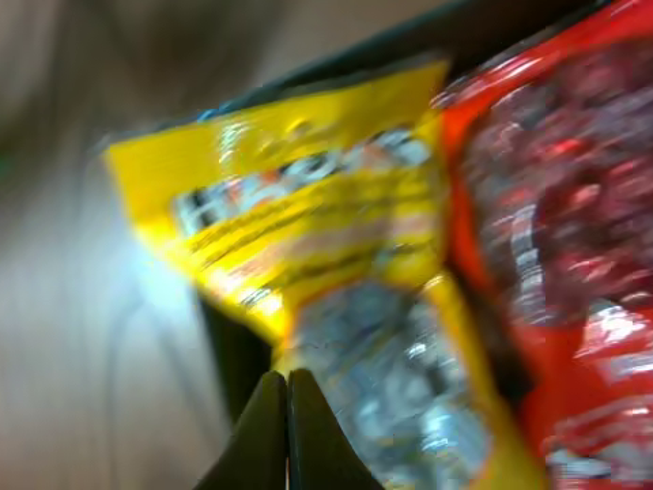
Input: Give me the range from the camera to the yellow packet near (312, 204). (in inches) Leave out the unit.
Output: 5.7
Input: From where this photo was taken, how far away is the red packet near (591, 204) in inches? Leave out the unit.
Output: 5.4
Input: does pixel (393, 399) sit further than 4.1 inches away from the lens
Output: yes
Input: Check which of pixel (278, 46) and pixel (622, 255) is farther from the camera.
Output: pixel (278, 46)
Input: Camera distance of pixel (240, 257) in inches? Leave out the unit.
Output: 5.7
Input: I need to know which of pixel (86, 158) and pixel (313, 309) is farther from the camera.
Output: pixel (86, 158)
Input: What distance is pixel (434, 101) from the camera at in inches? Leave out the unit.
Output: 6.2
